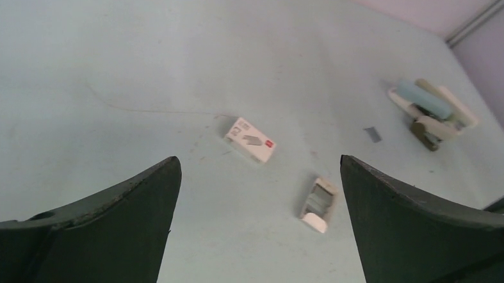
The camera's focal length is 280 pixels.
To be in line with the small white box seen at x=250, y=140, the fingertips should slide 12 millimeters to the left.
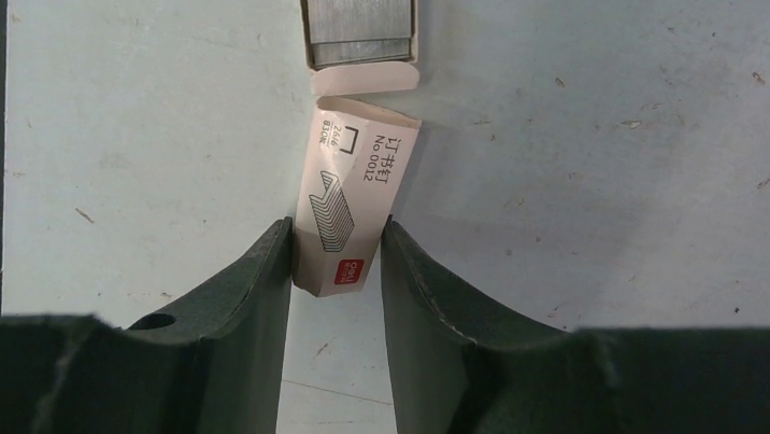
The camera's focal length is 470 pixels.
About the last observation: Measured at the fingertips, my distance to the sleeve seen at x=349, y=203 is 25 millimeters.
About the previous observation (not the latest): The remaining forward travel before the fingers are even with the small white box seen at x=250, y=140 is 107 millimeters.
